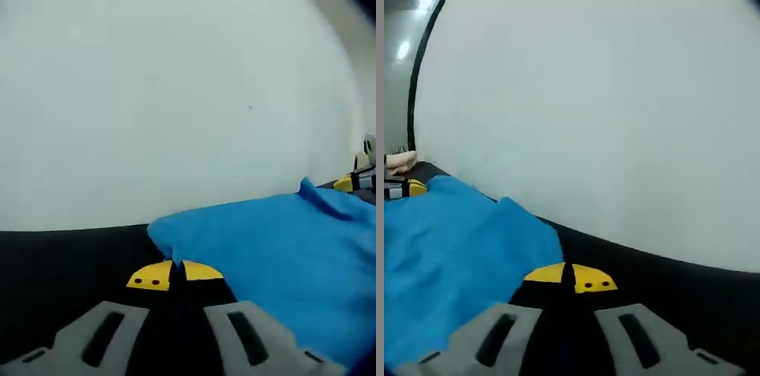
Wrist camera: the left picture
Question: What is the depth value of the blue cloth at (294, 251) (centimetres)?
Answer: 13.7 centimetres

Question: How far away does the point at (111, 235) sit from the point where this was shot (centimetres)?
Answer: 17.9 centimetres

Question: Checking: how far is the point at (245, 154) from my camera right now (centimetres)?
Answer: 25.6 centimetres

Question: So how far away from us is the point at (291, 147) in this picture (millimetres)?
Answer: 305 millimetres

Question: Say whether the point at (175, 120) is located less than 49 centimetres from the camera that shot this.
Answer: yep

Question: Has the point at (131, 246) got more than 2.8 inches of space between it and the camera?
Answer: yep

